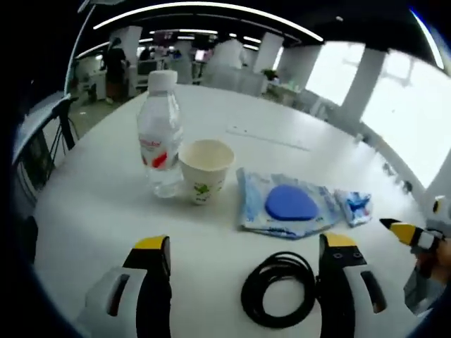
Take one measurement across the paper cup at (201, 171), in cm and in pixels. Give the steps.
Physical size ~ 6.2 cm
Endpoints: (184, 177), (230, 164)
Size in pixels = sqrt((230 - 184)**2 + (177 - 164)**2) = 48 px
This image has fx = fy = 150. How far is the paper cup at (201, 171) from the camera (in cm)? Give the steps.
Distance = focal length * physical size / size in pixels = 150 * 6.2 / 48 = 19.4 cm
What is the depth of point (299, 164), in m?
0.396
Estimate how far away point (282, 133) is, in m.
0.530
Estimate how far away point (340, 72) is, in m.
2.220
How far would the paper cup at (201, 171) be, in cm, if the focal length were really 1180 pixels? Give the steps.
Distance = focal length * physical size / size in pixels = 1180 * 6.2 / 48 = 152.4 cm
